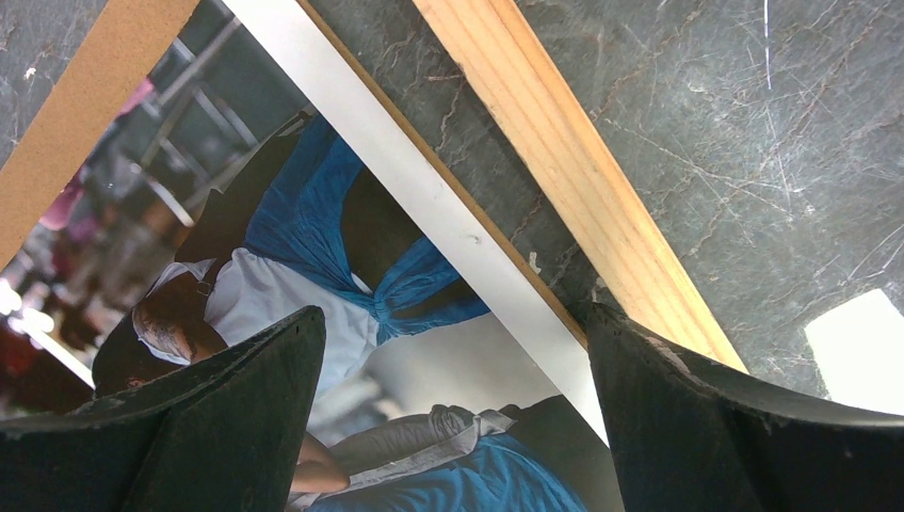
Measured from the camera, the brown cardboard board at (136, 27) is 13.7 cm away.
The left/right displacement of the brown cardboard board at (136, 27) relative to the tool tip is 9.5 cm left.
